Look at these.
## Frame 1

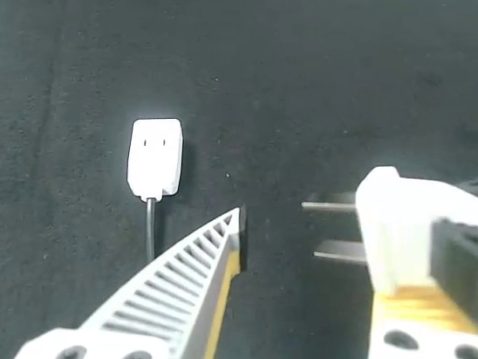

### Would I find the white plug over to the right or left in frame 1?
left

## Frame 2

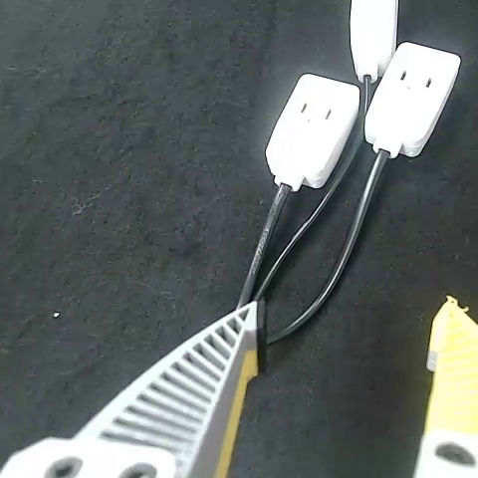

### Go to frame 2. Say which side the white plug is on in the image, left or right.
right

